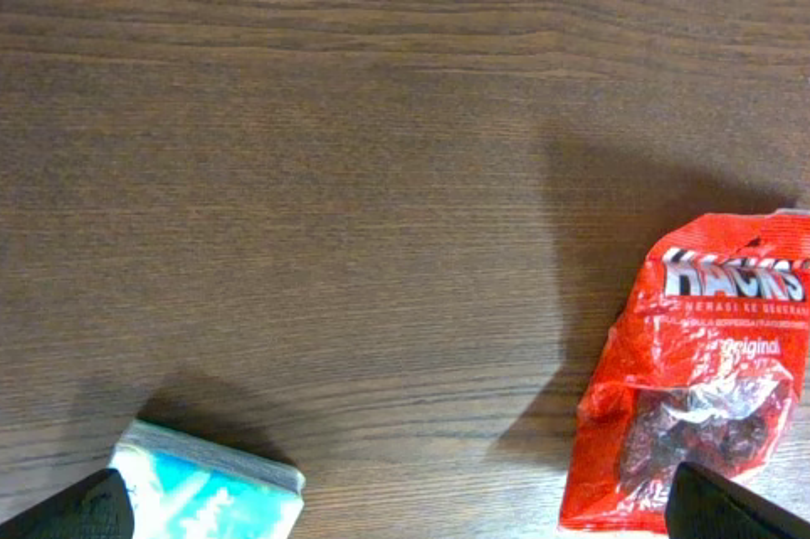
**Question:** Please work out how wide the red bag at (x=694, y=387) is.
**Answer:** 8.6 cm.

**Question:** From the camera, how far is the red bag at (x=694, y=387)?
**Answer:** 23.3 cm.

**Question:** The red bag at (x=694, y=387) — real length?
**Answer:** 14.0 cm.

